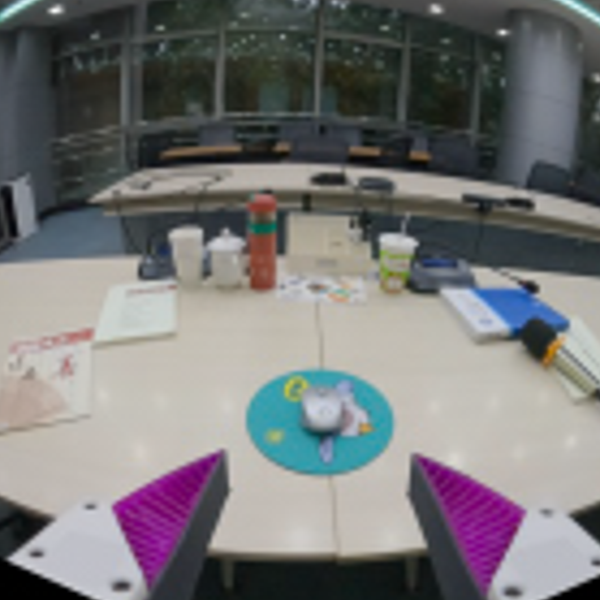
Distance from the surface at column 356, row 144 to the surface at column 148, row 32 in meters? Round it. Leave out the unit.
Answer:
3.4
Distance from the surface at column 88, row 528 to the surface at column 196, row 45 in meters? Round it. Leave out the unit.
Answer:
5.6
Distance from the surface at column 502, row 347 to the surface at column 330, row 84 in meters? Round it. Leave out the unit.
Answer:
5.1
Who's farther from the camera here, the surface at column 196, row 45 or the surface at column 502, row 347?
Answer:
surface at column 196, row 45
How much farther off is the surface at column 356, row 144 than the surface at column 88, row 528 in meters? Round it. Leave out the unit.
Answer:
4.5
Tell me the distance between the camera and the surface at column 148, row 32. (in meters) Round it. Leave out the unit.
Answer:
3.9
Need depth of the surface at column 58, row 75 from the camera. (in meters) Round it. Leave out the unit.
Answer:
3.8
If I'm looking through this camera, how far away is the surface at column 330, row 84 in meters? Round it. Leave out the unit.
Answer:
4.7
